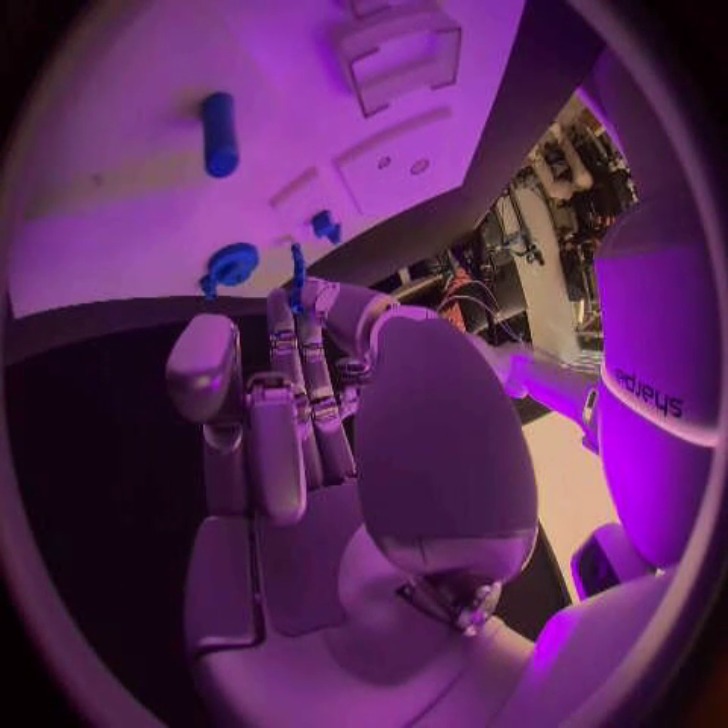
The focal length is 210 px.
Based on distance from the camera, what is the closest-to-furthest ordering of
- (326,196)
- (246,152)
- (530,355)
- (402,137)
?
(246,152)
(402,137)
(326,196)
(530,355)

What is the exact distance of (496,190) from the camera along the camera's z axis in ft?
0.97

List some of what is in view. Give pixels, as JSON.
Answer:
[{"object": "thin blue peg", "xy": [298, 278]}]

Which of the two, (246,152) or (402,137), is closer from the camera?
(246,152)

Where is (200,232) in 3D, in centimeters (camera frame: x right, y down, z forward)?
(-14.2, -9.5, 13.6)

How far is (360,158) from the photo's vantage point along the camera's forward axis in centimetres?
14.5

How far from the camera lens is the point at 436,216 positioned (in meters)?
0.34

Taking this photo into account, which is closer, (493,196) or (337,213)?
(337,213)

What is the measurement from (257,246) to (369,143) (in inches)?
5.98

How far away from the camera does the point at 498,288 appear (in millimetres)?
1206

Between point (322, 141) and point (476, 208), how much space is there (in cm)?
41.1

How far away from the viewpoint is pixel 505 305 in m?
1.21

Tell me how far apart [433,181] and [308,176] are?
170mm

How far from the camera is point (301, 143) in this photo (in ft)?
0.37

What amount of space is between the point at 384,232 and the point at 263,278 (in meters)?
0.22

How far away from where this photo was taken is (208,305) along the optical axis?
28.5 cm

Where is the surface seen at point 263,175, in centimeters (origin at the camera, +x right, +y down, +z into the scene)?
(-7.4, -11.8, 12.3)

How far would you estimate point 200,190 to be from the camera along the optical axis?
0.329ft
